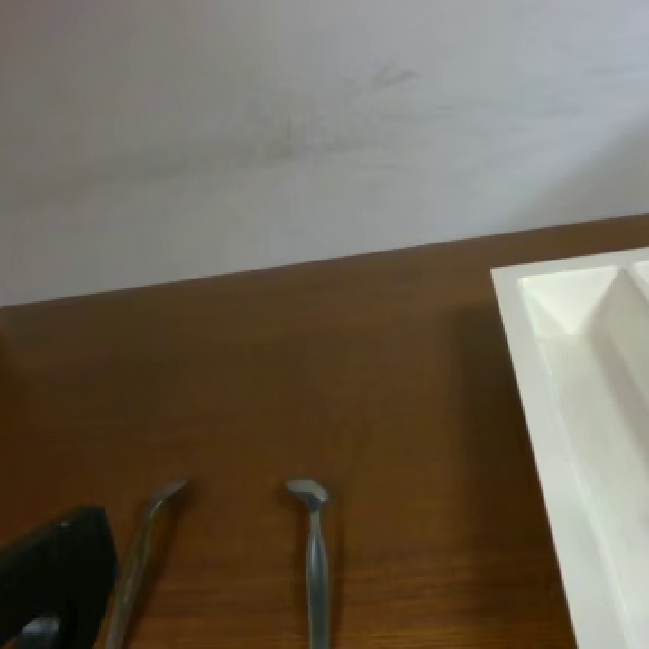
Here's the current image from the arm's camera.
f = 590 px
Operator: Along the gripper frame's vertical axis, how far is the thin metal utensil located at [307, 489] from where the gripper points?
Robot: Go 6.2 inches down.
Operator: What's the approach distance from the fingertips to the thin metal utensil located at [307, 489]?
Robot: About 7.4 inches along the axis.
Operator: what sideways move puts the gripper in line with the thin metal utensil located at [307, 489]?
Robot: Probably 1.9 inches to the left.
